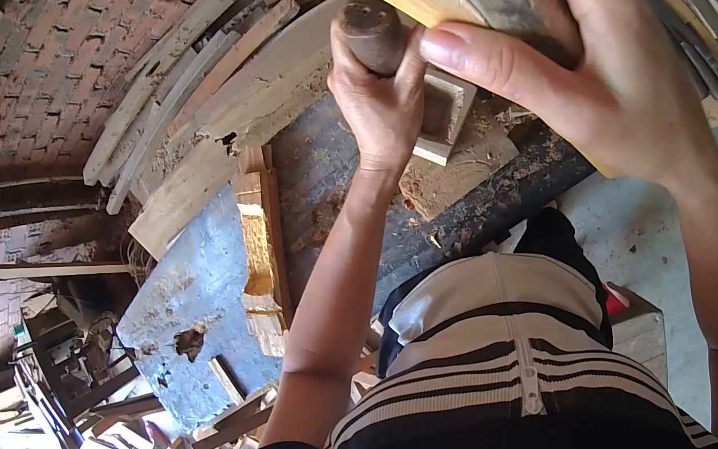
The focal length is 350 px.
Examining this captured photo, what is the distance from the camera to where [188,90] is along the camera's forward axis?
0.98m

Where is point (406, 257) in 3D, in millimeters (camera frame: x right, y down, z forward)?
(83, 58, 611)

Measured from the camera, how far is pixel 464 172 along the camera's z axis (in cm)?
43.6

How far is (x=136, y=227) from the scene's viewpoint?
105.2 cm

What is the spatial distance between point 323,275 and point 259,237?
40.7 centimetres

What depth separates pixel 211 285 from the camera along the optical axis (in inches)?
29.19

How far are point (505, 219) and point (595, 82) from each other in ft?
1.66

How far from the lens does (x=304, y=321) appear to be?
1.009ft

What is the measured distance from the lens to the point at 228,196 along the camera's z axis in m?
0.70

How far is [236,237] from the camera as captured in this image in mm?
709

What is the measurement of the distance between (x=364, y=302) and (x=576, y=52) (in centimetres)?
27.1

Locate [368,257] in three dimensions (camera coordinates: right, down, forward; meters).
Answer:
(0.009, 0.029, 0.307)

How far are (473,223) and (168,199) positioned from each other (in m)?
0.95

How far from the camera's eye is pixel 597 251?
3.554ft

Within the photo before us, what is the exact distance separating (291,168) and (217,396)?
0.60 meters

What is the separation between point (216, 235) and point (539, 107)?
0.73 meters

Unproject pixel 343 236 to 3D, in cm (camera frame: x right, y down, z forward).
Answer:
(-1.3, 1.0, 29.1)

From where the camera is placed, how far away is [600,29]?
0.08 m
